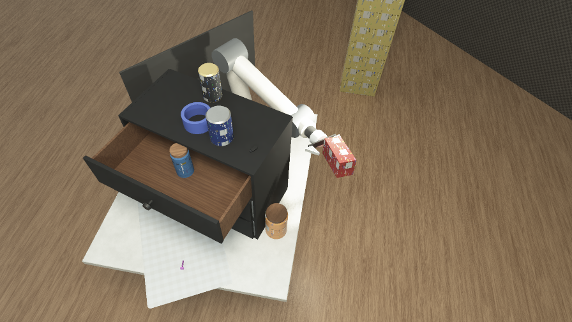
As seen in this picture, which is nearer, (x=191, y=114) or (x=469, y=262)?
(x=191, y=114)

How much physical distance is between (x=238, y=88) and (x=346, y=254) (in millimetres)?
1263

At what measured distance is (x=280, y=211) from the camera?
134.4 centimetres

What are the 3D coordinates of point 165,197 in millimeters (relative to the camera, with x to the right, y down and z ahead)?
(-344, 104, 1027)

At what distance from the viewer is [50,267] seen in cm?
208.0

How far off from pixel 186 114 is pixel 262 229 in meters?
0.547

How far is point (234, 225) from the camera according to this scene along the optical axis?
1.400 m

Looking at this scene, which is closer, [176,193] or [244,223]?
[176,193]

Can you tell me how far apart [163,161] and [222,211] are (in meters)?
0.298

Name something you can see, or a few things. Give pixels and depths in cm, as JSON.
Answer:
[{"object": "jar", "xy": [276, 221], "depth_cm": 131.9}, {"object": "box", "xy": [339, 156], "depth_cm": 123.8}, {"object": "can", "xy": [210, 82], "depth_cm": 116.5}]

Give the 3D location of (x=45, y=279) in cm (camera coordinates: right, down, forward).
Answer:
(-135.8, 66.9, 203.8)

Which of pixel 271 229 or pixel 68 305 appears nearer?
pixel 271 229

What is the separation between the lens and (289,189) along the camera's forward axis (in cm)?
157.7

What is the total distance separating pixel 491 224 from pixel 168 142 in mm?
2099

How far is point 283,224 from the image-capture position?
1.344m

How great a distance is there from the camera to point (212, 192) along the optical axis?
1.196 meters

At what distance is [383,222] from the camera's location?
2.330 metres

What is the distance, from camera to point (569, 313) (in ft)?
6.661
